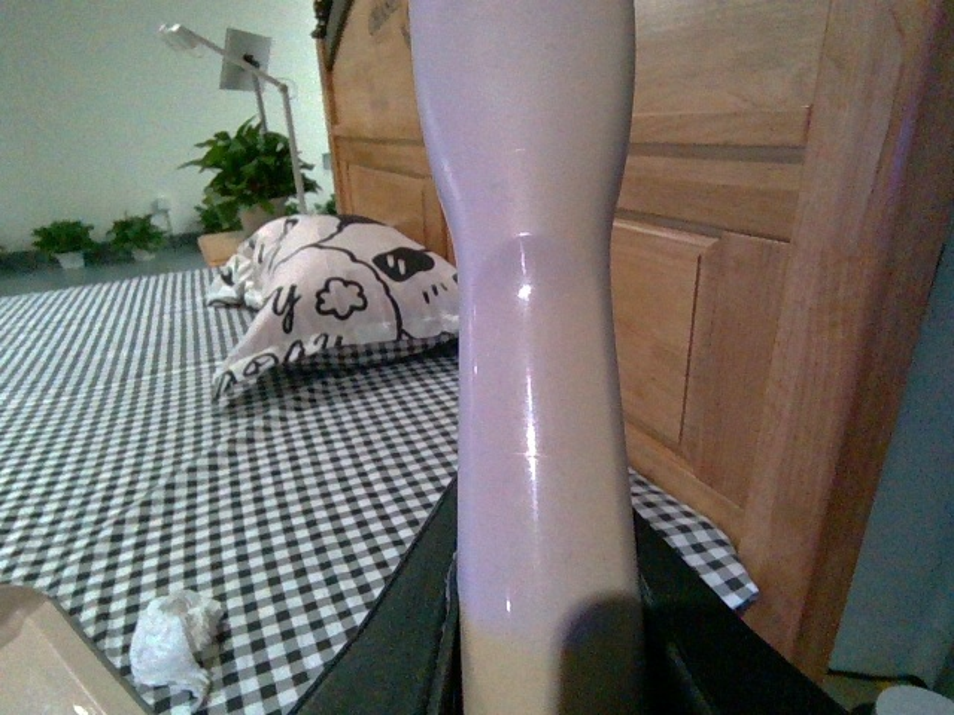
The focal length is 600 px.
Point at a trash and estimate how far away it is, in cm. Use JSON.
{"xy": [176, 638], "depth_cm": 40.5}
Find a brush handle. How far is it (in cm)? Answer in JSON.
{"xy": [528, 298], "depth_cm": 8.4}
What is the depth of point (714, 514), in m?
0.514
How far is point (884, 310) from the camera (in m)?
0.370
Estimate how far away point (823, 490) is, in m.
0.412
